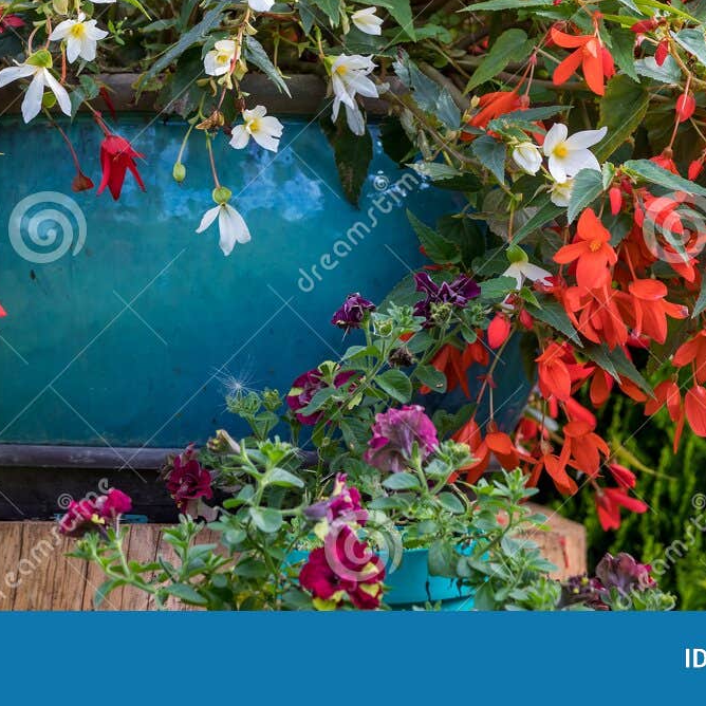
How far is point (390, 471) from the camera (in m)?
2.628
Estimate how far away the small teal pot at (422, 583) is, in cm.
268.1
